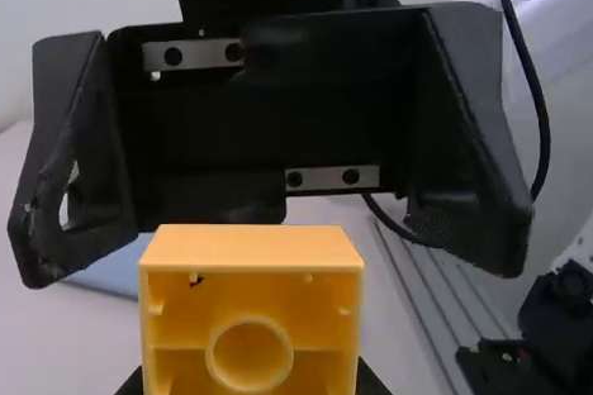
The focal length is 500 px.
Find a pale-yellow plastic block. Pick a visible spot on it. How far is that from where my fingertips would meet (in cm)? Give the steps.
Where the fingertips would meet: at (242, 387), depth ≈ 9.5 cm
Pale-yellow plastic block: at (250, 308), depth ≈ 7.9 cm
Forward = object depth - fingertip depth = 7.9 - 9.5 = -1.6 cm
Right of the fingertips ≈ 0.1 cm
Down from the fingertips ≈ -1.8 cm
Distance = √(forward² + right² + down²) = √((-1.6)² + 0.1² + (-1.8)²) = 2.4 cm
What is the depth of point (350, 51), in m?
0.144
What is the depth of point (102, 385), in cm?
43.4
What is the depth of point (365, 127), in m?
0.158
